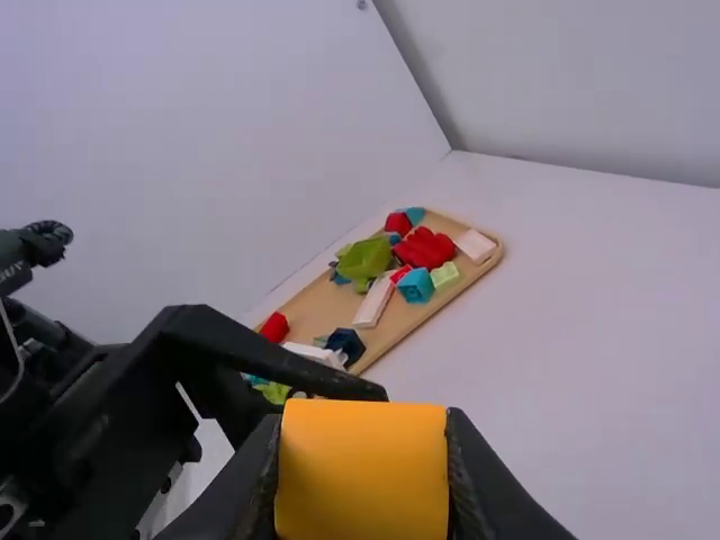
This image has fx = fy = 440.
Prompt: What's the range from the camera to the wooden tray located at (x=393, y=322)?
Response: About 54.0 cm.

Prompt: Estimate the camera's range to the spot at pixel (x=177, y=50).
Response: Maybe 68.7 cm.

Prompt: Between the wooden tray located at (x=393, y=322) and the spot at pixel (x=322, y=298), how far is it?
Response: About 19.0 cm.

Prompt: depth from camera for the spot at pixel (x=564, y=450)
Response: About 31.2 cm from the camera.

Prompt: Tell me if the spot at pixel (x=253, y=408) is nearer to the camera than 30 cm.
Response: yes

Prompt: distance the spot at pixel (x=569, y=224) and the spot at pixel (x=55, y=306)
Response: Approximately 78.6 cm.

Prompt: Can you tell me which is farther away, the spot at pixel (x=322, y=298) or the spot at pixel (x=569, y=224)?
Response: The spot at pixel (x=322, y=298) lies farther out.

